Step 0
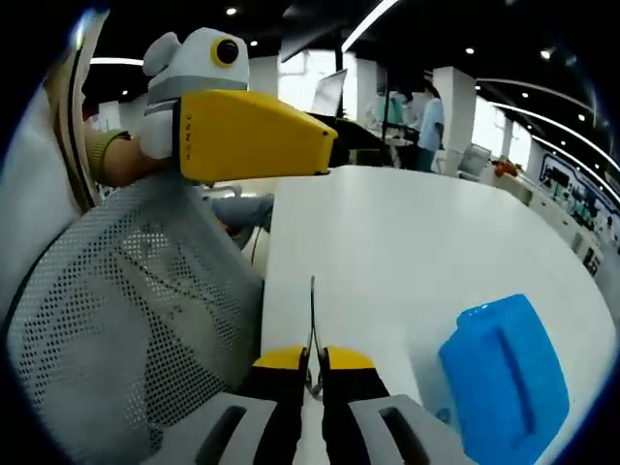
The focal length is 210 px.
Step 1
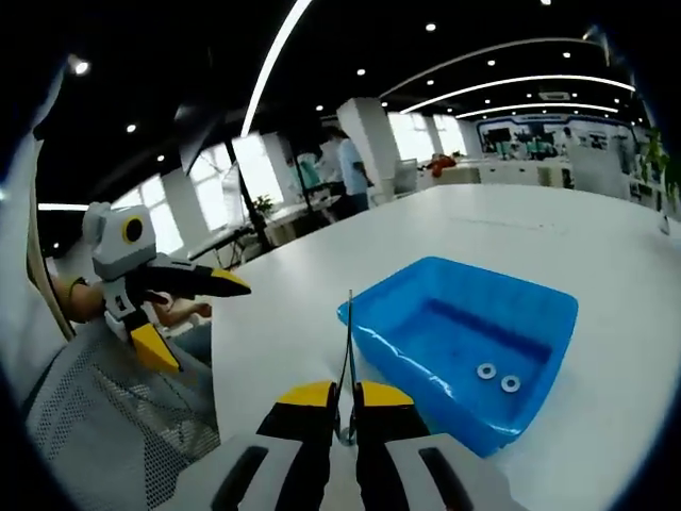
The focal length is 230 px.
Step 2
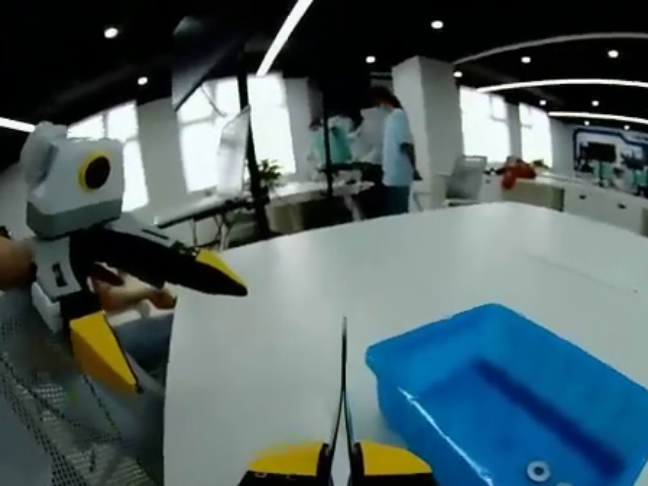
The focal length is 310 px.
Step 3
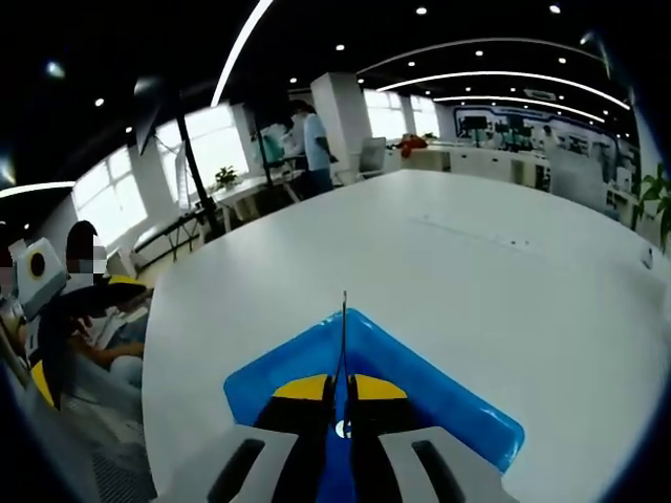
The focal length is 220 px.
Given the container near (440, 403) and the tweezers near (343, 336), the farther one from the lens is the tweezers.
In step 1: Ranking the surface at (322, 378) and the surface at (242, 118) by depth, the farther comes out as the surface at (242, 118).
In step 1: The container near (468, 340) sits 0.172 meters from the camera.
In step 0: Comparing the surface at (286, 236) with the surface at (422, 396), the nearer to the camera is the surface at (422, 396).
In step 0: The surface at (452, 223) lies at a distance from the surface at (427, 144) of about 1.844 meters.
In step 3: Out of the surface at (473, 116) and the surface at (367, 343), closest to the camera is the surface at (367, 343).
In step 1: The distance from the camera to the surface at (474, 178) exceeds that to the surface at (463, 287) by 2.129 meters.
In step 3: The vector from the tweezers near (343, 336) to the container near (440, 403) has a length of 0.095 meters.
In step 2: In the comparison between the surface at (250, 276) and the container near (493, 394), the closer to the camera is the container near (493, 394).
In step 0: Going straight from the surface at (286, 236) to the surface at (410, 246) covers 0.184 meters.
